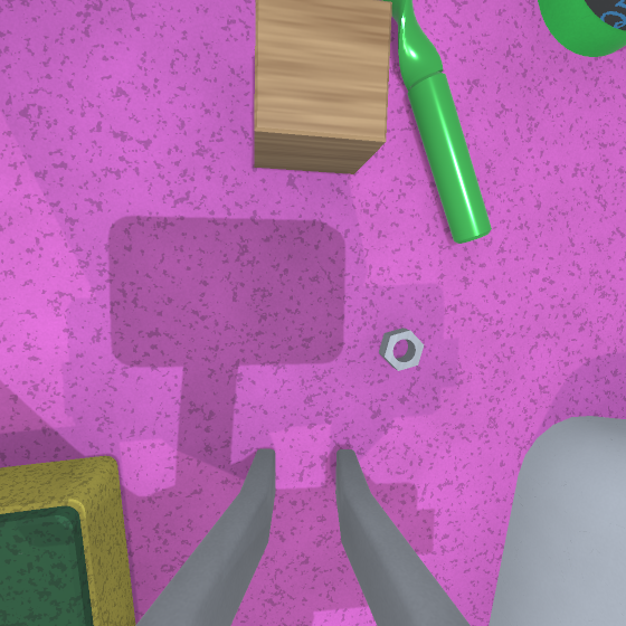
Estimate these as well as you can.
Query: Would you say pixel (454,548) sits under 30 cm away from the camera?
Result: yes
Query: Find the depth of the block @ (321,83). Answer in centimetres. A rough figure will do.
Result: About 9 cm from the camera.
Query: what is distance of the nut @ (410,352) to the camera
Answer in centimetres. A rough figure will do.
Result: I'd estimate 14 cm.
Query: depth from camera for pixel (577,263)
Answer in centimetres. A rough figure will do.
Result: It's 15 cm away.
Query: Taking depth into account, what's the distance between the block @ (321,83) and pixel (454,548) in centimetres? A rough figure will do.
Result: About 17 cm.
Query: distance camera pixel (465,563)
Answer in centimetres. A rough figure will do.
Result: 15 cm or so.
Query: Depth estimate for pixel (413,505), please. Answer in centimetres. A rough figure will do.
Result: Pixel (413,505) sits about 15 cm away.
